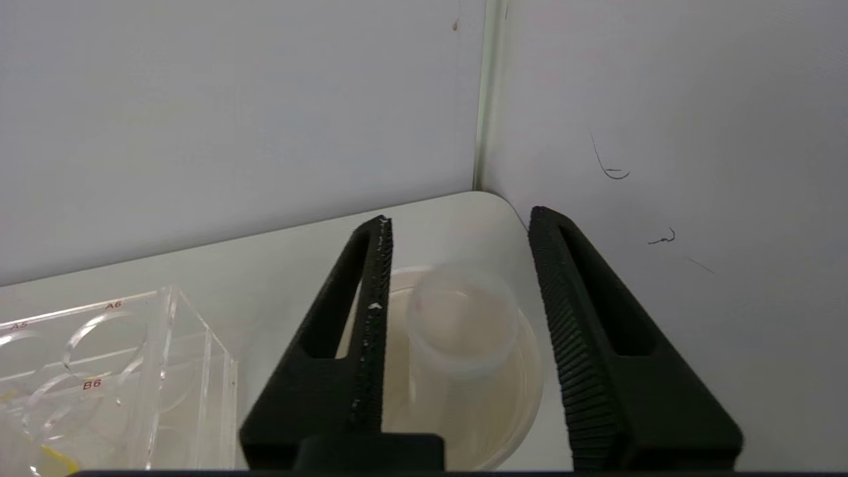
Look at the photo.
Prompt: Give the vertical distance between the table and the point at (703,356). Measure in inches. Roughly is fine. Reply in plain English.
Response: It's 3 in up.

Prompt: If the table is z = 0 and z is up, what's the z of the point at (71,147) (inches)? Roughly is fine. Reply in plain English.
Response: It's 3 in up.

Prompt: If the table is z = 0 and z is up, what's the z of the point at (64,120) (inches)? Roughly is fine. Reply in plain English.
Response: Its height is 4 in.

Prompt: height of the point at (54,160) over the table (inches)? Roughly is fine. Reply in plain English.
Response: It's 3 in up.

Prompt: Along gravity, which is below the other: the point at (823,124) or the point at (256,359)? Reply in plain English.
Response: The point at (256,359) is lower.

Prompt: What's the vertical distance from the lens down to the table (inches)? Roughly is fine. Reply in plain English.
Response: It's 9 in up.

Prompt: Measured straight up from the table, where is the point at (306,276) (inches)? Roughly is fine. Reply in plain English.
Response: Its height is 0 in.

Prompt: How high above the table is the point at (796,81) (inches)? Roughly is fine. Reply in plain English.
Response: It's 7 in up.

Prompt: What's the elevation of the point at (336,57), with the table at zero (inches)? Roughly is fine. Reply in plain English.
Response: It's 4 in up.

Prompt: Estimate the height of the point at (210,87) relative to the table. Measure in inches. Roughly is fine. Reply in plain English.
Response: Its height is 4 in.

